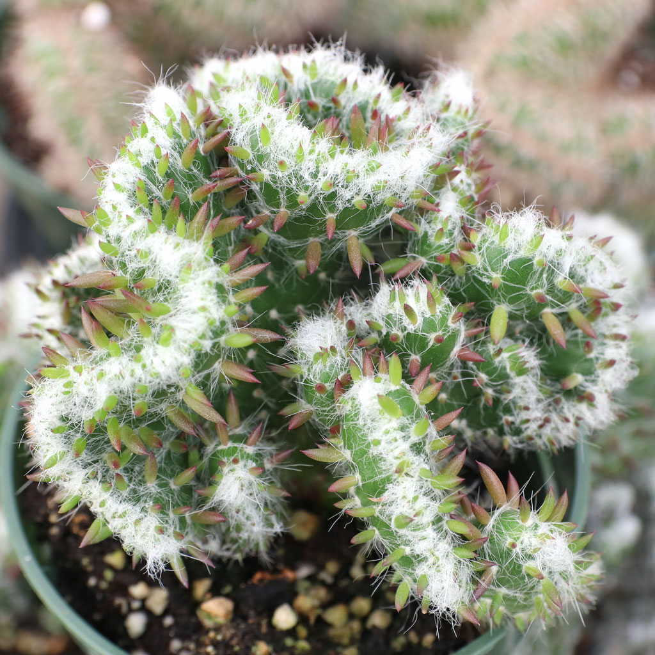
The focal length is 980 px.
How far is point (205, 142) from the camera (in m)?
0.139
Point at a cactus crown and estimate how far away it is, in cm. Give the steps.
Location: (349, 361)
Opposite edges: (64, 210), (597, 568)
Span in the image = sqrt((597 - 64)**2 + (568 - 210)**2) = 642 px
Physical span ~ 8.8 cm
Depth = focal length * physical span / span in the image = 980 * 8.8 / 642 = 13.4 cm
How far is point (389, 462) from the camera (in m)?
0.122
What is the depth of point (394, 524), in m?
0.122
